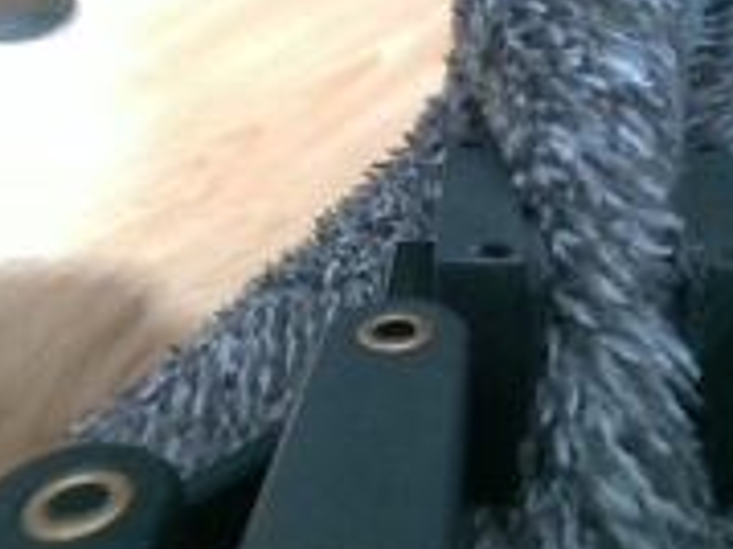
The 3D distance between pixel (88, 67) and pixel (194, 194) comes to 93 mm.
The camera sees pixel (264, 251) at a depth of 350 mm.
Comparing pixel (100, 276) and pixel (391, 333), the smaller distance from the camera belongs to pixel (391, 333).
